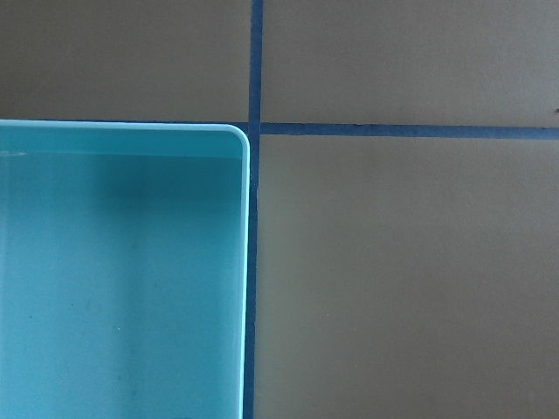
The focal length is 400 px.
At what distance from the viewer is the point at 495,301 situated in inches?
14.06

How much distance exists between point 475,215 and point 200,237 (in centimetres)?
24.3

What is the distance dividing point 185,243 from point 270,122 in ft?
0.425

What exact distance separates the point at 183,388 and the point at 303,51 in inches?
12.41

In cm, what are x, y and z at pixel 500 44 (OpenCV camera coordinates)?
(19.2, -14.3, 35.3)

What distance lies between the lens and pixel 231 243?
1.165 ft

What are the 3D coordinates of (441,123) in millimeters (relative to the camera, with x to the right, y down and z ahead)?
(141, -74, 354)

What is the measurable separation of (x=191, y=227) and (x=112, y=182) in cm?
8.0

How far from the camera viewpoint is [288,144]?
0.356 meters

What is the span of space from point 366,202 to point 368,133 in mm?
61

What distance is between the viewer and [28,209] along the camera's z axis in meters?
0.355

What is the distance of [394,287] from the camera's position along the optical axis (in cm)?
35.8

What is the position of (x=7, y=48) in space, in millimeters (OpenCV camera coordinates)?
(-242, -142, 355)

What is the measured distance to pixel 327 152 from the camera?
356 millimetres

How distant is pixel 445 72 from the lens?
1.160ft

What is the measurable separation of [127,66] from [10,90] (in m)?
0.107

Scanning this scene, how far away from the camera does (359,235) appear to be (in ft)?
1.170

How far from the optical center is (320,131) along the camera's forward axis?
1.166 ft
